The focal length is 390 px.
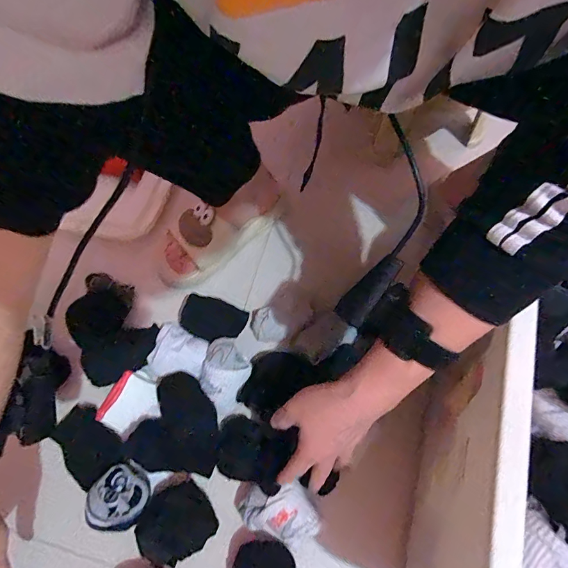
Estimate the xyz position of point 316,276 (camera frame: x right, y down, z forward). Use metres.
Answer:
(0.052, -0.011, 0.620)

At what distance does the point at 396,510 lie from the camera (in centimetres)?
51.5

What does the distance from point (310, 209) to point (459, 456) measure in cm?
43.9

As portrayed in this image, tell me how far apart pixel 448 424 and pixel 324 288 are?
260 mm

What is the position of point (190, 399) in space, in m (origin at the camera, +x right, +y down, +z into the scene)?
(-0.122, 0.152, 0.491)

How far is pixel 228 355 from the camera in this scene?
0.49 m

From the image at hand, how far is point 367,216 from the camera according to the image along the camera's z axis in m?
0.67

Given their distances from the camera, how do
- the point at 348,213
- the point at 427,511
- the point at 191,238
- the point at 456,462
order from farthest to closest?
1. the point at 348,213
2. the point at 191,238
3. the point at 427,511
4. the point at 456,462

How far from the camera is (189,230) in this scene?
589 mm

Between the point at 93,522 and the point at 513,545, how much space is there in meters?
0.40

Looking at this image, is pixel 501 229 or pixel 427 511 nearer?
pixel 501 229

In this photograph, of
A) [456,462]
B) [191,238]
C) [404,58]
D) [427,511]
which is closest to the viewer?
[404,58]

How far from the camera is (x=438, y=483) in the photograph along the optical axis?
41.5 centimetres

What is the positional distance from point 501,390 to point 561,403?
0.480 feet

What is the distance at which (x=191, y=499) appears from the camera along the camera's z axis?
45.1cm

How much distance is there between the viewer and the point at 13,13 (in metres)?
0.14

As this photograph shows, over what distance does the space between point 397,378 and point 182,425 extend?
11.73 inches

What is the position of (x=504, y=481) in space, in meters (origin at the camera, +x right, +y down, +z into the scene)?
(0.145, 0.131, 0.252)

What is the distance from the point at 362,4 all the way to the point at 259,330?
41.2 cm

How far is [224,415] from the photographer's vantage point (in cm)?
48.5

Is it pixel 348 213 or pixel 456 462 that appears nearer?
pixel 456 462

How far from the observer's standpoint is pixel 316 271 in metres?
0.62

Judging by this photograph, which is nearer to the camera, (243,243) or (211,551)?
(211,551)
